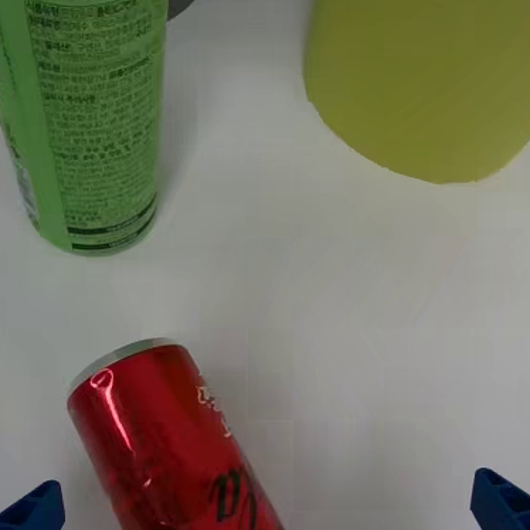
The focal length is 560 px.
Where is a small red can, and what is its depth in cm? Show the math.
Pixel: (187, 495)
Opposite edges: (119, 521), (242, 456)
Size in the image = sqrt((242 - 119)**2 + (521 - 456)**2) = 139 px
Real size ~ 4.9 cm
Depth = focal length * real size / size in the image = 560 * 4.9 / 139 = 19.7 cm
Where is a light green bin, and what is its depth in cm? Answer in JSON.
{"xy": [454, 16], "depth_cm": 24.4}
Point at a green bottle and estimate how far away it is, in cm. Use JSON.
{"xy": [71, 46], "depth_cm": 16.5}
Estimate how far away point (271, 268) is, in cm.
29.3
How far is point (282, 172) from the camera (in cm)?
32.2
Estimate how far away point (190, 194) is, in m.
0.302
